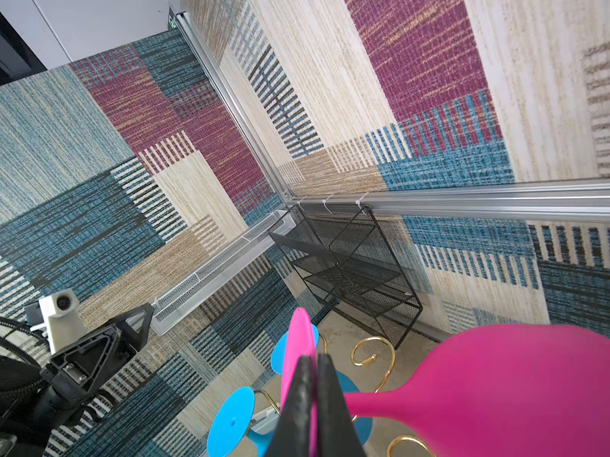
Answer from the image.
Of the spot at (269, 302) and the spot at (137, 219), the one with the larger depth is the spot at (269, 302).
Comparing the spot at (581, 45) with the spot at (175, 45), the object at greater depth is the spot at (175, 45).
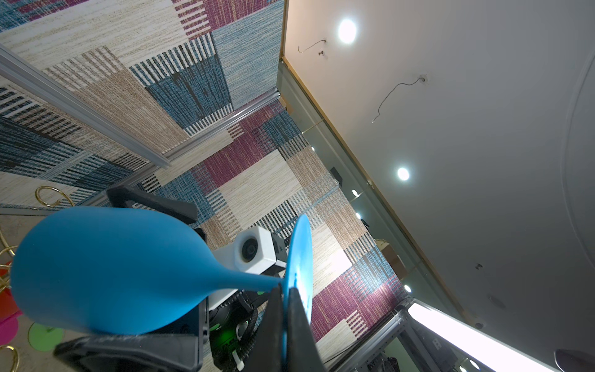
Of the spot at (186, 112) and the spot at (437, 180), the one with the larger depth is the spot at (437, 180).
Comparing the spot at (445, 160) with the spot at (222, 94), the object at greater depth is the spot at (445, 160).
